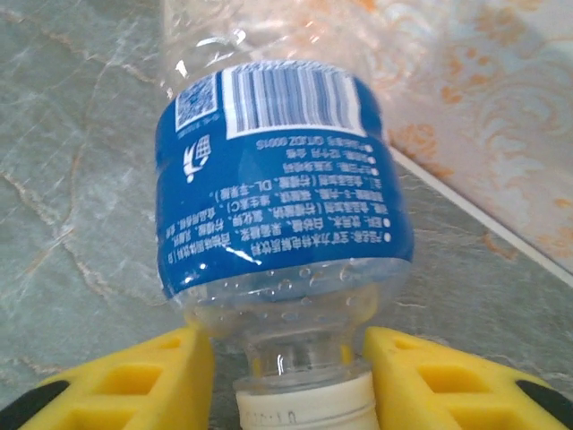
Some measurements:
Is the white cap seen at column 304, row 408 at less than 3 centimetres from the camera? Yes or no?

no

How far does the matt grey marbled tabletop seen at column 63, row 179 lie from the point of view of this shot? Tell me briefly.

It's about 13.2 centimetres away.

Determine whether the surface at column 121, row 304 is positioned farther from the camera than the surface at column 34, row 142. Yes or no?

no

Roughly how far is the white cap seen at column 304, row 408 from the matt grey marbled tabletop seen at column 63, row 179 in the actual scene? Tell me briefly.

Around 12.1 centimetres.

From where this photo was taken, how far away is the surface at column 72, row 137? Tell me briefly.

Roughly 13.9 centimetres.

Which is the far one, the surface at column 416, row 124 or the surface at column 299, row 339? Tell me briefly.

The surface at column 416, row 124 sits farther back.

